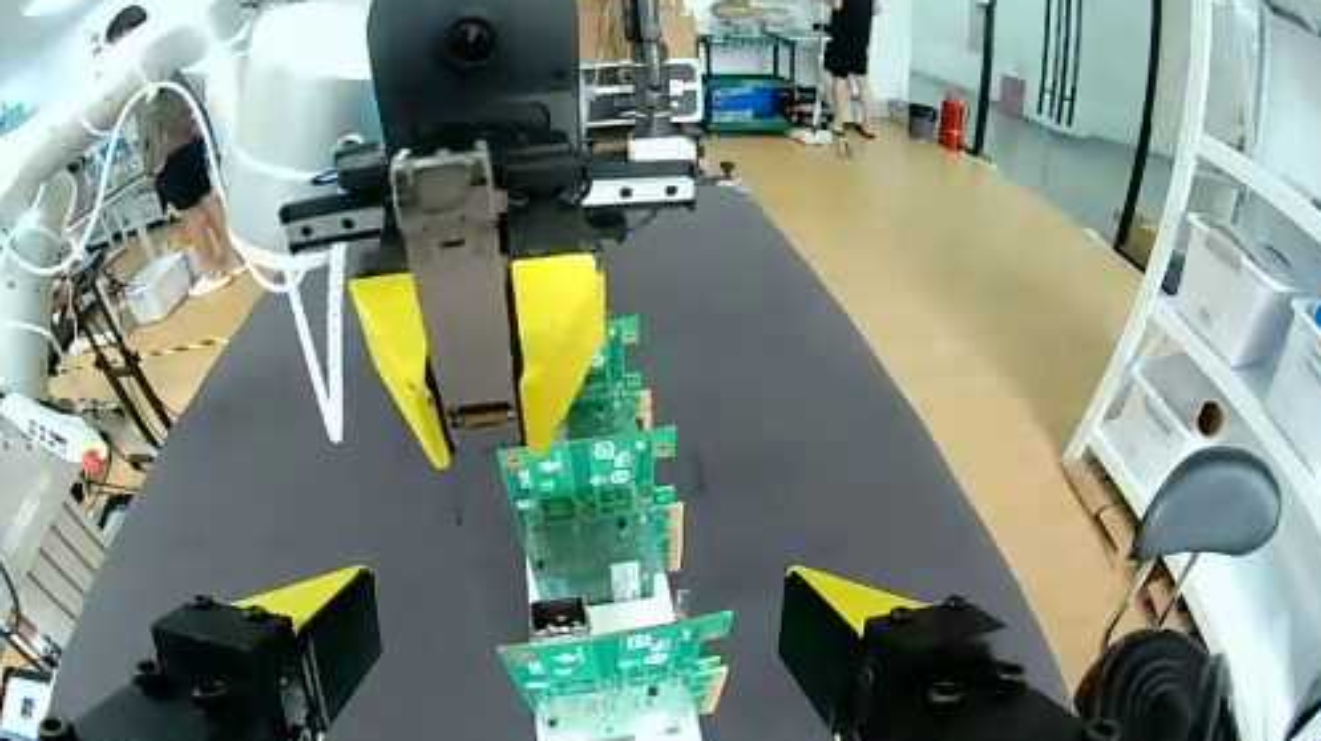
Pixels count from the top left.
Question: Could you estimate how far the module is from the camera, in centimeters? No need to be exact. Write numbers in words.
Answer: eight centimetres

Question: Is the module's width under 2.8 centimetres?
Answer: yes

